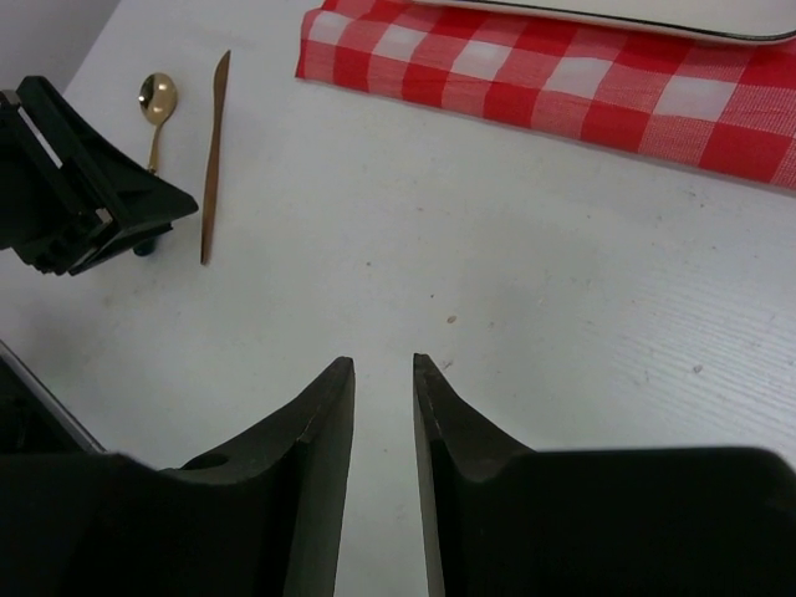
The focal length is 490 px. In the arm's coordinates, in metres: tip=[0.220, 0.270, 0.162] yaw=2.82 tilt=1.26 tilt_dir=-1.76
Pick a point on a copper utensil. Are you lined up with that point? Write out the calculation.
Copper utensil: at (222, 71)
Where the gripper would land if lowered straight down: (489, 418)
Offset right in the picture: about -0.214 m
Offset up in the picture: about 0.314 m
Picture right, in the arm's axes = (cos(yaw), sin(yaw)) = (cos(2.82), sin(2.82)) = (-0.949, 0.316)
Picture up, in the arm's axes = (-sin(yaw), cos(yaw)) = (-0.316, -0.949)
Move = offset right * picture right + offset up * picture up = -0.214 * (-0.949, 0.316) + 0.314 * (-0.316, -0.949) = (0.104, -0.366) m
Target = tip + move = (0.220, 0.270) + (0.104, -0.366) = (0.324, -0.096) m
Distance to move = sqrt(0.104^2 + (-0.366)^2) = 0.380 m
Lined up (within 0.02 m)? 0.380 >= 0.02, so no
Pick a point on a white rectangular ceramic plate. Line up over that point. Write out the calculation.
White rectangular ceramic plate: at (734, 21)
Where the gripper would land if lowered straight down: (489, 418)
Offset right in the picture: about 0.149 m
Offset up in the picture: about 0.183 m
Picture right, in the arm's axes = (cos(yaw), sin(yaw)) = (cos(2.82), sin(2.82)) = (-0.949, 0.316)
Picture up, in the arm's axes = (-sin(yaw), cos(yaw)) = (-0.316, -0.949)
Move = offset right * picture right + offset up * picture up = 0.149 * (-0.949, 0.316) + 0.183 * (-0.316, -0.949) = (-0.199, -0.127) m
Target = tip + move = (0.220, 0.270) + (-0.199, -0.127) = (0.021, 0.143) m
Distance to move = sqrt((-0.199)^2 + (-0.127)^2) = 0.236 m
Lined up to begin with (within 0.02 m)? 0.236 >= 0.02, so no
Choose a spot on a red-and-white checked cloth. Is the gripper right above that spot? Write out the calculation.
Red-and-white checked cloth: at (689, 102)
Where the gripper would land if lowered straight down: (489, 418)
Offset right in the picture: about 0.124 m
Offset up in the picture: about 0.151 m
Picture right, in the arm's axes = (cos(yaw), sin(yaw)) = (cos(2.82), sin(2.82)) = (-0.949, 0.316)
Picture up, in the arm's axes = (-sin(yaw), cos(yaw)) = (-0.316, -0.949)
Move = offset right * picture right + offset up * picture up = 0.124 * (-0.949, 0.316) + 0.151 * (-0.316, -0.949) = (-0.165, -0.104) m
Target = tip + move = (0.220, 0.270) + (-0.165, -0.104) = (0.055, 0.166) m
Distance to move = sqrt((-0.165)^2 + (-0.104)^2) = 0.195 m
Lined up (within 0.02 m)? 0.195 >= 0.02, so no
